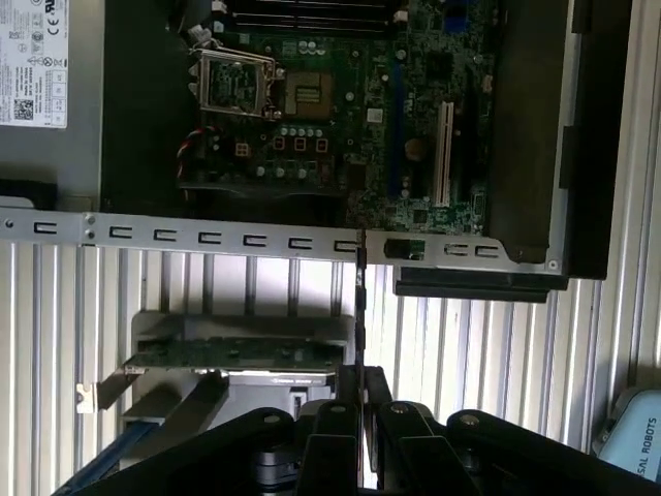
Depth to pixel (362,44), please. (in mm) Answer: 347 millimetres
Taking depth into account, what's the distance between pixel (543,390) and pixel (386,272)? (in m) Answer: 0.184 metres
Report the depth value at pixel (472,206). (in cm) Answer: 35.4 centimetres
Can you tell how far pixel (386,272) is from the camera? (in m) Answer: 0.367 metres
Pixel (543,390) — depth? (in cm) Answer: 37.6 centimetres
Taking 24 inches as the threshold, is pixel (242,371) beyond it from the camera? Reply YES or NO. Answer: NO
